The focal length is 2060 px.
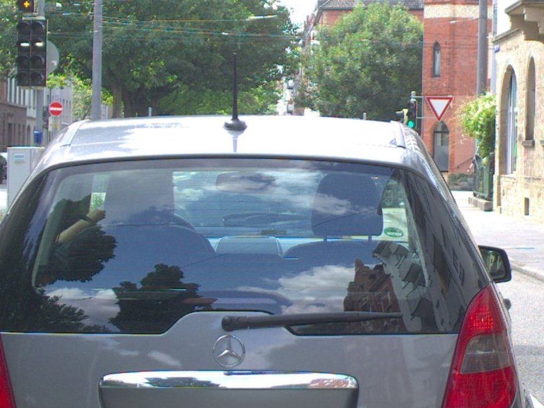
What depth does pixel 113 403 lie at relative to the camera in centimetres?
544

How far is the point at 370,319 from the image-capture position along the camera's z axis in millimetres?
5537

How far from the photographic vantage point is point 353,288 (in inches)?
220

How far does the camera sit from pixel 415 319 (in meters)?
5.53

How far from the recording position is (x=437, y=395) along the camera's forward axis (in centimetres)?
549

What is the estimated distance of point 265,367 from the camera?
18.0 feet
